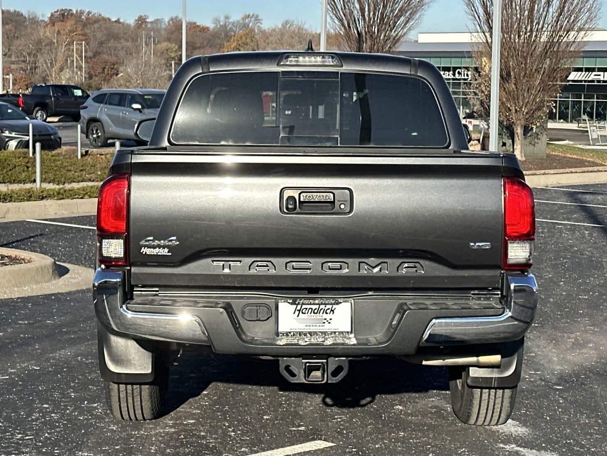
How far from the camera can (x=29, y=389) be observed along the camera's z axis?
641 centimetres

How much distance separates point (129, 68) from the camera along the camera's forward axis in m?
70.5

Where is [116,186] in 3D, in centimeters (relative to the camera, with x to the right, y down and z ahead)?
(-84, -19, 473)

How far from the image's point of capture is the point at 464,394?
5.66 metres

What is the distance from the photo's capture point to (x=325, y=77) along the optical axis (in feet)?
20.0

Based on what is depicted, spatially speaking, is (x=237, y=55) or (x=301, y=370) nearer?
(x=301, y=370)

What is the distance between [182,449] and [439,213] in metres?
1.77

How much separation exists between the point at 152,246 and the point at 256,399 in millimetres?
1837

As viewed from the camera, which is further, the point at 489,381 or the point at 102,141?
the point at 102,141

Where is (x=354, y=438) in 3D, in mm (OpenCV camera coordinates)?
(268, 1099, 5493)

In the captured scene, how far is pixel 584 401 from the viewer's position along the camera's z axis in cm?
632

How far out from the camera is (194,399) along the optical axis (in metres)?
6.25

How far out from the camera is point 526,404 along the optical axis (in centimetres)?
621

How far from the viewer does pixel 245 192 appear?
472cm

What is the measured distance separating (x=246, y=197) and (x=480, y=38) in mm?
26560

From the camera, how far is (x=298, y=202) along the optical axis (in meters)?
4.73

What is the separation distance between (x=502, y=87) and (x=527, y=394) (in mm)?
23004

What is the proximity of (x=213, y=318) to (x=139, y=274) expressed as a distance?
39cm

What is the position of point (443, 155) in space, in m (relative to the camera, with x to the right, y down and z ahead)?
(0.64, -0.33, 4.77)

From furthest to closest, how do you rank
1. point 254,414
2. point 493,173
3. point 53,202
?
point 53,202, point 254,414, point 493,173

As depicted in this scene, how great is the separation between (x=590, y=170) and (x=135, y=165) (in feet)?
80.4

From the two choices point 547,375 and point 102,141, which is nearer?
point 547,375

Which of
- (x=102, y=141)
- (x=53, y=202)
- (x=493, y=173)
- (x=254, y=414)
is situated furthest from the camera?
(x=102, y=141)
